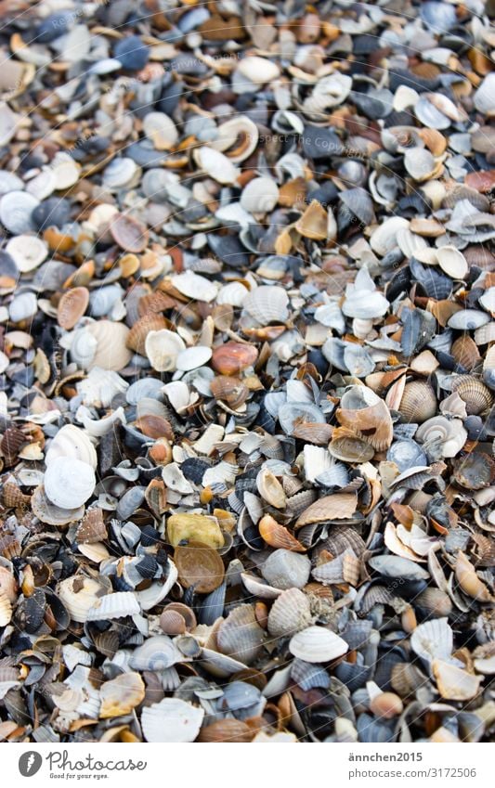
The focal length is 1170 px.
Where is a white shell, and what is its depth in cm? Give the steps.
Pixel: (171, 721)
Edge pixels: (141, 723), (202, 717)
Size in pixels = √((202 − 141)² + (723 − 717)²) = 61 px
Real size ≈ 2.7 cm
Distance = focal length × real size / size in pixels = 1170 × 2.7 / 61 = 51.8 cm
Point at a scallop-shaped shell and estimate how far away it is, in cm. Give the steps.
Pixel: (240, 635)
Edge pixels: (240, 605), (242, 661)
Size in pixels = √((242 − 240)² + (661 − 605)²) = 56 px
Real size ≈ 2.6 cm
Distance = focal length × real size / size in pixels = 1170 × 2.6 / 56 = 54.3 cm
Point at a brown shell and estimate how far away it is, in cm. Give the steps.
Pixel: (329, 509)
Edge pixels: (295, 523), (357, 499)
Size in pixels = √((357 − 295)² + (523 − 499)²) = 66 px
Real size ≈ 3.1 cm
Distance = focal length × real size / size in pixels = 1170 × 3.1 / 66 = 55.0 cm
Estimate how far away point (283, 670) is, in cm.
52.6
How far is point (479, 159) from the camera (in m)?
0.69
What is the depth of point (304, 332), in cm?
64.2
